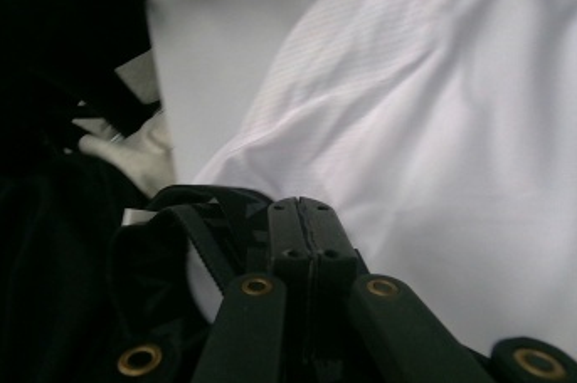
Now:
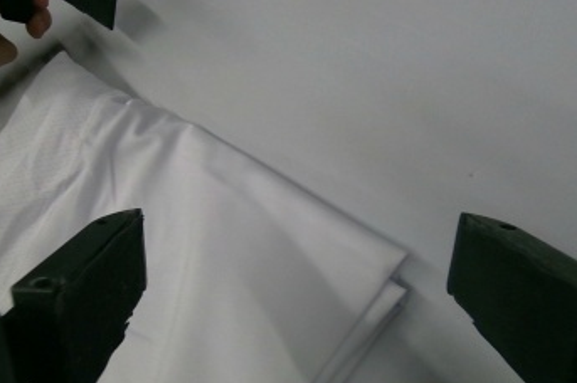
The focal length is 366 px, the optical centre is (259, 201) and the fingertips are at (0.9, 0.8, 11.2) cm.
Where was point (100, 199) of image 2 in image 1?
[443, 94]
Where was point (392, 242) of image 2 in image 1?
out of view
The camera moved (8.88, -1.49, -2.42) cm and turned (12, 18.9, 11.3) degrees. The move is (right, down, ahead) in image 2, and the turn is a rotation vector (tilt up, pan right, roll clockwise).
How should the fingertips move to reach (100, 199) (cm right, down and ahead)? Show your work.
In image 1: (443, 94)
Lens distortion: small
Corrected for the turn = (443, 94) rotated by (-12, -18.9, -11.3) degrees = (291, 161)
Parallax in x = 291 - 100 = 191 px
Pixels from centre = 291 - 259 = 32 px
Depth = (focal length * move right - pixels from centre * move ahead) / parallax = (366 * 8.88 - 32 * (-2.42)) / 191 = (3250.08 - (-77.44)) / 191 = 3327.52 / 191 = 17.4 cm
Right of the camera = (x - centre x) * depth / focal length = (100 - 259) * 17.4 / 366 = -7.6 cm
Down from the camera = (y - centre y) * depth / focal length = (199 - 201) * 17.4 / 366 = -0.1 cm
From the fingertips = (right, down, depth) - fingertips = (-7.6, -0.1, 17.4) - (0.9, 0.8, 11.2) = (-8.5, -0.9, 6.2) cm
Would closing now pinch that exact spot? no
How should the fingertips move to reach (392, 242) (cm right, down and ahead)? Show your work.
In image 1: out of view, so can't triangulate
Estimated depth ~ 13.2 cm
Right of the camera = (x - centre x) * depth / focal length = (392 - 259) * 13.2 / 366 = 4.8 cm
Down from the camera = (y - centre y) * depth / focal length = (242 - 201) * 13.2 / 366 = 1.5 cm
From the fingertips = (right, down, depth) - fingertips = (4.8, 1.5, 13.2) - (0.9, 0.8, 11.2) = (3.9, 0.7, 2.0) cm
Would closing now pinch that exact spot? no
